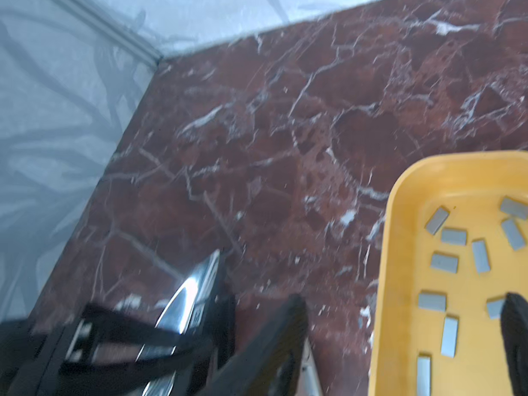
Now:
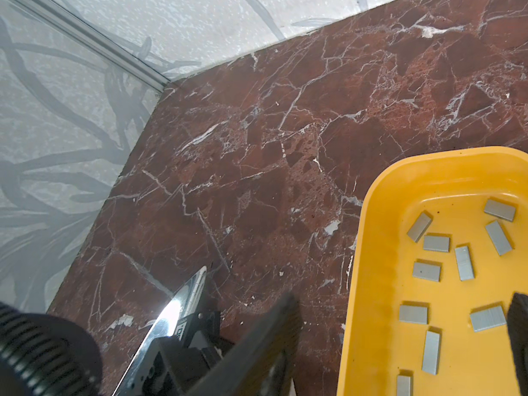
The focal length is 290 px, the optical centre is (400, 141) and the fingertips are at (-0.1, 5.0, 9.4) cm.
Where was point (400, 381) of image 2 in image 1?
[419, 362]
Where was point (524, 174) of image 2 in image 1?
out of view
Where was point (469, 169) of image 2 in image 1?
[488, 170]
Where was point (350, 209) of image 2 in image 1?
[366, 200]
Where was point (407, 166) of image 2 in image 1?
[429, 165]
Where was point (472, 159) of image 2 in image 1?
[493, 162]
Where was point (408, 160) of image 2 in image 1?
[431, 159]
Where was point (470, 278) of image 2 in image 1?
[485, 270]
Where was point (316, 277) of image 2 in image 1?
[333, 265]
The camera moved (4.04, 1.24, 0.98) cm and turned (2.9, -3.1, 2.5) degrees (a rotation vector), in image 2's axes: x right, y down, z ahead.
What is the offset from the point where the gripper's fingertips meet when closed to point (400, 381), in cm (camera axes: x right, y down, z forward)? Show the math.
In image 1: (419, 362)
Lens distortion: small
Corrected for the turn = (419, 362) rotated by (-2.9, 3.1, -2.5) degrees = (446, 386)
Disparity in x = 446 − 400 = 46 px
Pixels from centre = 446 − 400 = 46 px
Depth = (focal length × move right − pixels from centre × move ahead) / disparity = (290 × 4.04 − 46 × 0.98) / 46 = (1171.6 − 45.08) / 46 = 1126.52 / 46 = 24.5 cm
Right of the camera ≈ 0.0 cm
Down from the camera ≈ 19.0 cm
Offset = (right, down, depth) − fingertips = (0.0, 19.0, 24.5) − (-0.1, 5.0, 9.4) = (0.1, 14.0, 15.1) cm
Between the fingers? no
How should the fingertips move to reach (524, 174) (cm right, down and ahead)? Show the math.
In image 1: out of view, so can't triangulate
Estimated depth ≈ 24.3 cm
Right of the camera ≈ 10.4 cm
Down from the camera ≈ 2.6 cm
Offset = (right, down, depth) − fingertips = (10.4, 2.6, 24.3) − (-0.1, 5.0, 9.4) = (10.5, -2.4, 14.9) cm
Between the fingers? no
